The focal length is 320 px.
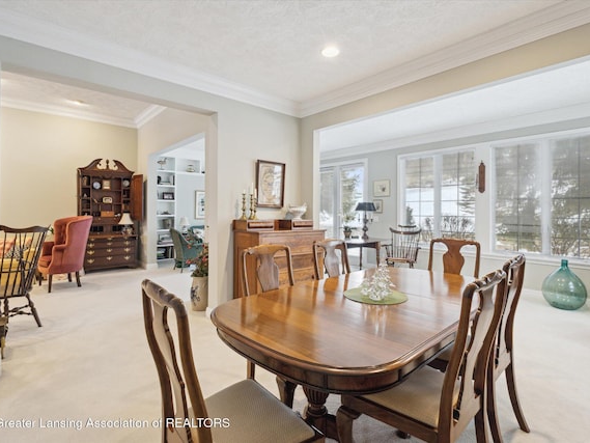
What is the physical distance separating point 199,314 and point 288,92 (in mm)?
2892

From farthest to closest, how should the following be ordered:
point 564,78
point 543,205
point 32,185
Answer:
point 32,185 → point 543,205 → point 564,78

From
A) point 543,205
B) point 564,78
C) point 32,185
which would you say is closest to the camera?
point 564,78

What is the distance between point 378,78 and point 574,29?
1.58m

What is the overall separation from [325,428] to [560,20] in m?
3.12

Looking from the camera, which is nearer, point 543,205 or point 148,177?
point 543,205

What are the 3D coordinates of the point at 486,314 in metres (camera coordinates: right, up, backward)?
(0.69, -0.33, -1.14)

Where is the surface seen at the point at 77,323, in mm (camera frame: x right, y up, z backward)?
(-2356, -1101, -3426)

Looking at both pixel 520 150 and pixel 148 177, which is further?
pixel 148 177

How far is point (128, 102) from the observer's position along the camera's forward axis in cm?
521

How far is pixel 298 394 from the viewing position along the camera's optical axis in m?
2.16

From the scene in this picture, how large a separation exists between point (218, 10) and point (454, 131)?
179 inches

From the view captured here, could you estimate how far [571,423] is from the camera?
187 cm

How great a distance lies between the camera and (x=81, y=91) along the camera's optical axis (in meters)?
4.75

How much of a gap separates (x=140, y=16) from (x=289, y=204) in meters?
2.62

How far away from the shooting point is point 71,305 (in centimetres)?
404

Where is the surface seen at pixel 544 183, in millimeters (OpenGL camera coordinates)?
(3679, 563, -4693)

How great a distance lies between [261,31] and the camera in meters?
2.58

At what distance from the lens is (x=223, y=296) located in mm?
3642

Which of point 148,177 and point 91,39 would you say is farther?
point 148,177

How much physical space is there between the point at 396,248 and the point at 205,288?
12.1ft

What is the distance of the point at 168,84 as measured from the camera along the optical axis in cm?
321

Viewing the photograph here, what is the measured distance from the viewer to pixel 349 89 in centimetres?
370
